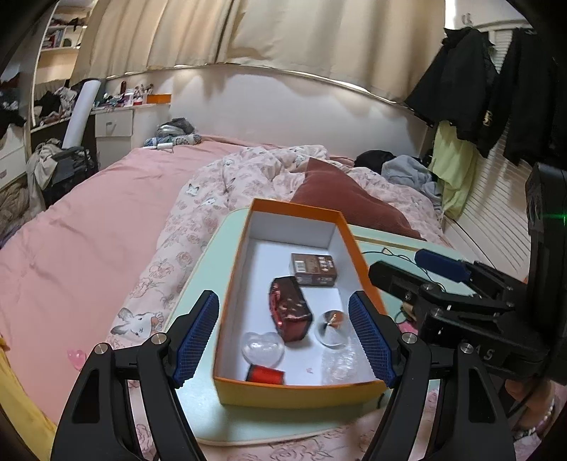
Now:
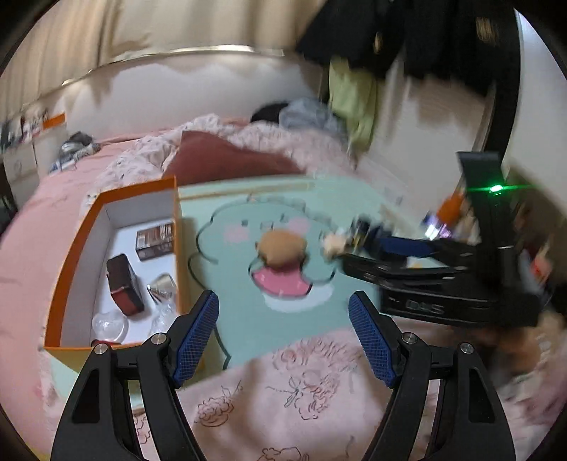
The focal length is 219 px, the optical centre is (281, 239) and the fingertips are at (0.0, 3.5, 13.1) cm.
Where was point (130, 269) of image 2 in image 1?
[301, 295]
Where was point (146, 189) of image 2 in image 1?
[306, 213]
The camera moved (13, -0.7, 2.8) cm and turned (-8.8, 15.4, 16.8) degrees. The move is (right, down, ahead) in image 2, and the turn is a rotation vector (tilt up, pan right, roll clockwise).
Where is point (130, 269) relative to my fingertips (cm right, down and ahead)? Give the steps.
Match in image 1: (301, 295)
Lens distortion: too large to triangulate
Depth by eye ≈ 18.5 cm
Right of the camera ≈ -15.6 cm
Down from the camera ≈ 3.1 cm
Offset = (right, down, depth) − fingertips = (-15.6, 3.1, 18.5) − (0.0, 3.5, 13.1) = (-15.6, -0.4, 5.4) cm
Would the fingertips close on that exact spot? no
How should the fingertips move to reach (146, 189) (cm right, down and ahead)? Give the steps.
Match in image 1: (306, 213)
Lens distortion: too large to triangulate
Depth by eye ≈ 26.4 cm
Right of the camera ≈ -19.3 cm
Down from the camera ≈ -7.1 cm
Offset = (right, down, depth) − fingertips = (-19.3, -7.1, 26.4) − (0.0, 3.5, 13.1) = (-19.3, -10.6, 13.3) cm
Would the fingertips close on that exact spot? no
